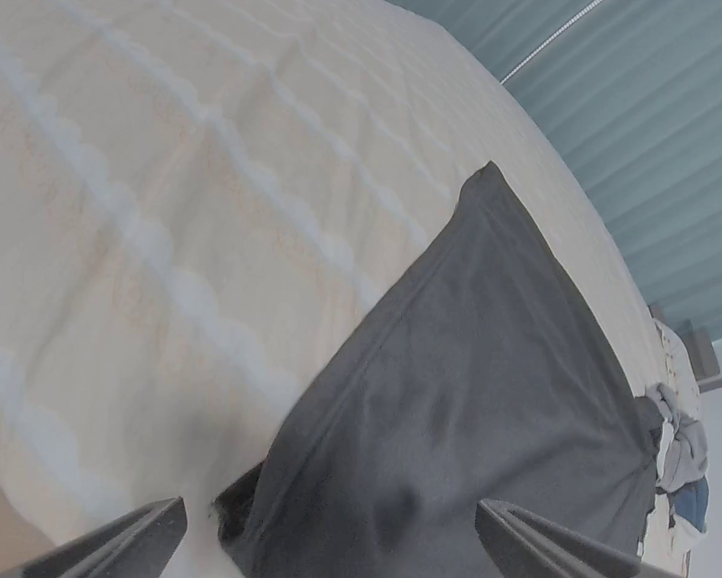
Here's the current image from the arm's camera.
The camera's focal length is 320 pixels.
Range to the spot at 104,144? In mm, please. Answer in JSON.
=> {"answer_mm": 120}
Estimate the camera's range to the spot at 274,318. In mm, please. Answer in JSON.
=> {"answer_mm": 133}
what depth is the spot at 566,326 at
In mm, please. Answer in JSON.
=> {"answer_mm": 308}
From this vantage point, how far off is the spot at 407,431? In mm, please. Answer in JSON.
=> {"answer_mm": 139}
